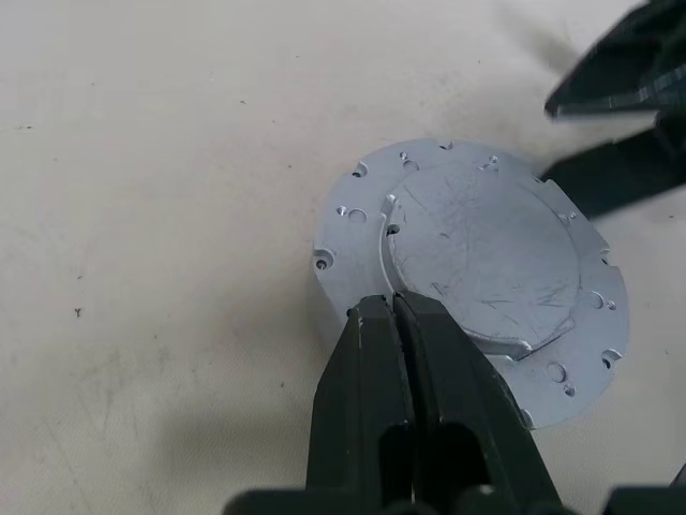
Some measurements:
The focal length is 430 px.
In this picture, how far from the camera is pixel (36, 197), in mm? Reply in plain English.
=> The z-distance from the camera to pixel (36, 197) is 130mm.
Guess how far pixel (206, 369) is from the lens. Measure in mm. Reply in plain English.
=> Pixel (206, 369) sits 118mm from the camera.
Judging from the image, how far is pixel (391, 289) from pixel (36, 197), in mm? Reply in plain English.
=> Pixel (391, 289) and pixel (36, 197) are 113mm apart.
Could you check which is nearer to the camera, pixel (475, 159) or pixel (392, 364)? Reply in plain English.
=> In this photo, of pixel (475, 159) and pixel (392, 364), the one closer to the camera is pixel (392, 364).
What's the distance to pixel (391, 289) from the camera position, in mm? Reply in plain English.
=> The range from the camera to pixel (391, 289) is 111mm.
